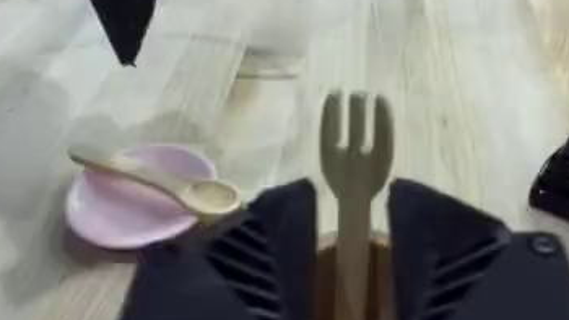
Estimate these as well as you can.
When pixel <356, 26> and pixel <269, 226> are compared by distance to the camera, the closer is pixel <269, 226>.
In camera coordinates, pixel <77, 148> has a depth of 0.349 metres.
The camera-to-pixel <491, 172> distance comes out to 0.334 metres.
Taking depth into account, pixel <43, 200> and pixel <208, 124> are 0.106 metres apart.
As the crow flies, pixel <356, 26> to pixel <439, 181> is 0.192 metres.
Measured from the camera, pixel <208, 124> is 0.389 metres away.
